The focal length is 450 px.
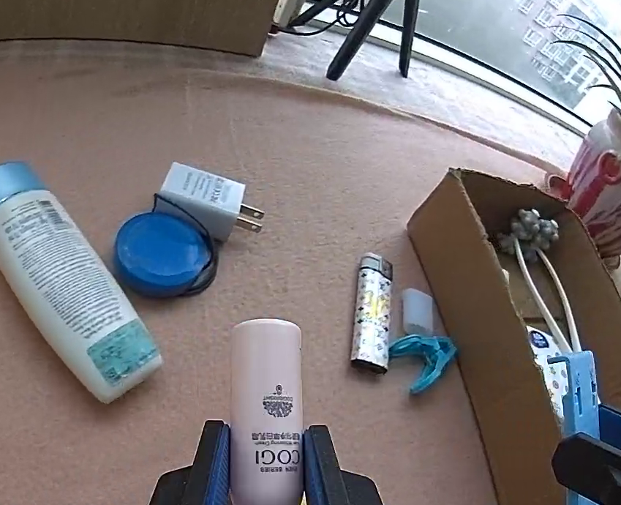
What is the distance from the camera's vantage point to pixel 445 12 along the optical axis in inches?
23.54

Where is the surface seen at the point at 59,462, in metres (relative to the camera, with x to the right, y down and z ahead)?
(-0.107, 0.088, 0.156)

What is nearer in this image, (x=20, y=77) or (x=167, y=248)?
(x=167, y=248)

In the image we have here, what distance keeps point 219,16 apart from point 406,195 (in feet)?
0.793

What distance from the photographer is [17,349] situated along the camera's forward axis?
0.176 m

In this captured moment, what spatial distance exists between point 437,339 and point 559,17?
0.692m

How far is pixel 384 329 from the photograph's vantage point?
26.1 centimetres

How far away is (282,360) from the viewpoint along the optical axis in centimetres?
11.5

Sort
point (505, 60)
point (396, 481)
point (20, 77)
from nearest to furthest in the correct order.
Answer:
point (396, 481) → point (20, 77) → point (505, 60)

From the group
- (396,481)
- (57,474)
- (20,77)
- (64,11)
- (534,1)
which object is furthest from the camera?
(534,1)

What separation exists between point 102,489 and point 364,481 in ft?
0.425

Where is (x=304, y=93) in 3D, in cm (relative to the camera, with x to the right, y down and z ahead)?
(-0.3, -15.0, 40.5)

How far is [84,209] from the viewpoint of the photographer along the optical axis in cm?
23.9

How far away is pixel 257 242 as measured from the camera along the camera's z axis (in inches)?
10.82

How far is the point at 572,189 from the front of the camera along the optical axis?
479mm

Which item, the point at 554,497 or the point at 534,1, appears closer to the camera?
the point at 554,497

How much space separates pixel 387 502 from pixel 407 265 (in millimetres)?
167

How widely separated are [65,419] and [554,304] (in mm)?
390

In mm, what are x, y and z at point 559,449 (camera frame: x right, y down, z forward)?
(83, 60, 120)

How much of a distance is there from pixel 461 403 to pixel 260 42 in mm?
371

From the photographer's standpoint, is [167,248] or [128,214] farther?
[128,214]

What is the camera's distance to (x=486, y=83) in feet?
2.245

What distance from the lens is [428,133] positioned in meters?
0.464
